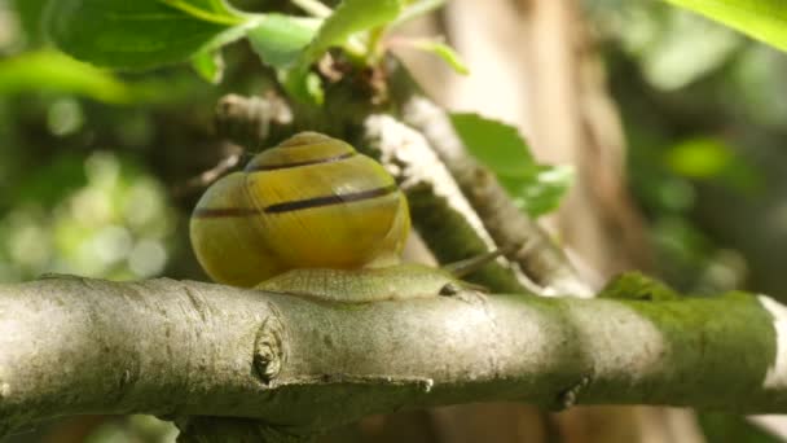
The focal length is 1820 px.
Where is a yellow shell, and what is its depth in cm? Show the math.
Location: (299, 213)
Edge pixels: (190, 233), (403, 194)
Apparent size = √((403 − 190)² + (233 − 194)²) = 217 px
Physical size ≈ 2.2 cm
Distance = focal length × physical size / apparent size = 1820 × 2.2 / 217 = 18.5 cm
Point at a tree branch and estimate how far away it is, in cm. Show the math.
Location: (496, 204)
Edge pixels: (408, 100), (574, 294)
Apparent size = √((574 − 408)² + (294 − 100)²) = 255 px
Physical size ≈ 3.0 cm
Distance = focal length × physical size / apparent size = 1820 × 3.0 / 255 = 21.4 cm
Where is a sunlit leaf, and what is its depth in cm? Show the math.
Location: (514, 163)
Edge pixels: (452, 114), (559, 202)
Apparent size = √((559 − 452)² + (202 − 114)²) = 139 px
Physical size ≈ 1.8 cm
Distance = focal length × physical size / apparent size = 1820 × 1.8 / 139 = 23.6 cm
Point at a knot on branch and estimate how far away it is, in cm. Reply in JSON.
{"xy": [269, 349], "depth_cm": 15.8}
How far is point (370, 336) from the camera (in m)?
0.17
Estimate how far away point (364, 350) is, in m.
0.17
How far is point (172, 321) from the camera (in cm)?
15.3
